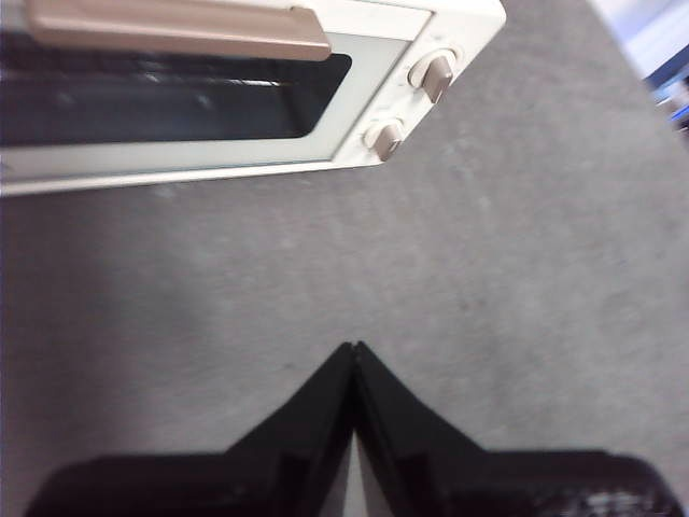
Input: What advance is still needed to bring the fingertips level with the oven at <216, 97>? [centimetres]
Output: Looks like 22.5 centimetres.
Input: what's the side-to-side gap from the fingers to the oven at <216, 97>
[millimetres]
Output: About 88 millimetres left.
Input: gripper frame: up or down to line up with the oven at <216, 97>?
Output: It's up.
